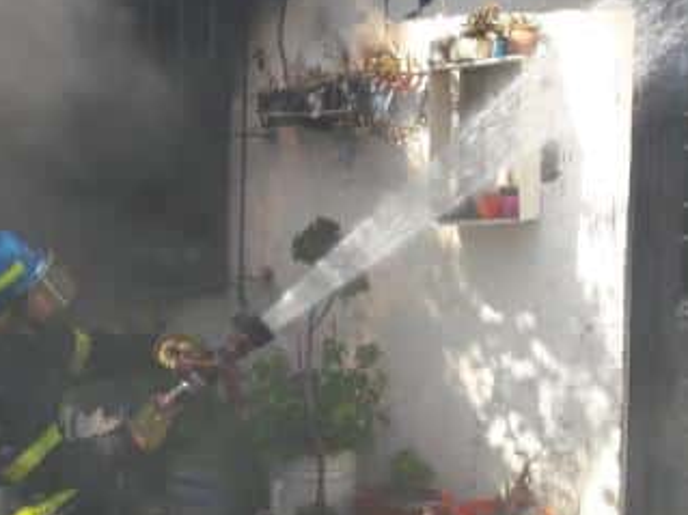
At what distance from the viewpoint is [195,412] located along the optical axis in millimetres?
6605

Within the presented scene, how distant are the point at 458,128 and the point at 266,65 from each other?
1.66 m

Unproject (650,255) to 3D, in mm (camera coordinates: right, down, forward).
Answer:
(1534, -10, 6088)

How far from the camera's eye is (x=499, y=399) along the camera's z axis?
6453 mm

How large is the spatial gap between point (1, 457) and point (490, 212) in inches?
105

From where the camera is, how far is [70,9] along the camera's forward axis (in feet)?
24.2

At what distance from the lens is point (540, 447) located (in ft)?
20.7

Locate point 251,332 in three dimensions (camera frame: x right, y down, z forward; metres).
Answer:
(-0.44, 0.36, 5.62)

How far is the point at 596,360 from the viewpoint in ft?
19.9

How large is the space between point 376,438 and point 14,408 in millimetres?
2460

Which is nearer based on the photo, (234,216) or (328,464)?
(328,464)

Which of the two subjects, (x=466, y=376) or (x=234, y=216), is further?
(x=234, y=216)

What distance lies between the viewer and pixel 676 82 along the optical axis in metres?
6.14

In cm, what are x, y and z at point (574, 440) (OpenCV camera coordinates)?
(118, 94, 617)

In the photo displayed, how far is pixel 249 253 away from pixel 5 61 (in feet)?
6.41

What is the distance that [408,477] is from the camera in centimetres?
659

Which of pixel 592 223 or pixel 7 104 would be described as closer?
pixel 592 223

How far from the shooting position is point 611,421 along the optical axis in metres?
6.03

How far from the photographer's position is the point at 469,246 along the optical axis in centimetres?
658

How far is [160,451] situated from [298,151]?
6.89 feet

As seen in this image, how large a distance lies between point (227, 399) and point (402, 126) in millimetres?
1823
